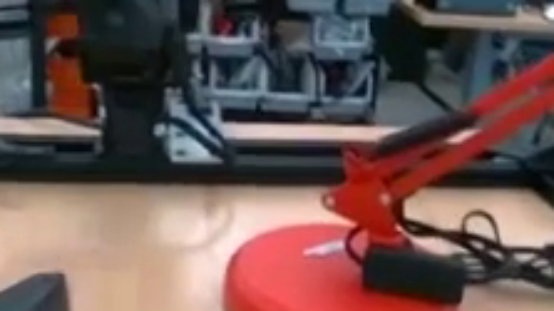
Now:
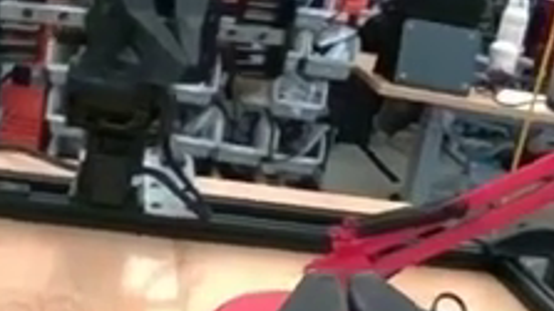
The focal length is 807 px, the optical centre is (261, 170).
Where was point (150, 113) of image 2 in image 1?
[162, 64]
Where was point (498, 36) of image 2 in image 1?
out of view
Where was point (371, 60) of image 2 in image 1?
out of view
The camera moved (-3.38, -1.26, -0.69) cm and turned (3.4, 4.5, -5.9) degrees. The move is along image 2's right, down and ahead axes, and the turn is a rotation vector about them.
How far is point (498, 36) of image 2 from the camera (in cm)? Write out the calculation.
Match in image 1: out of view, so can't triangulate
Depth by eye ≈ 266.9 cm
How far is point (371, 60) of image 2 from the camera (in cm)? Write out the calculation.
Match in image 1: out of view, so can't triangulate
Depth by eye ≈ 239.4 cm
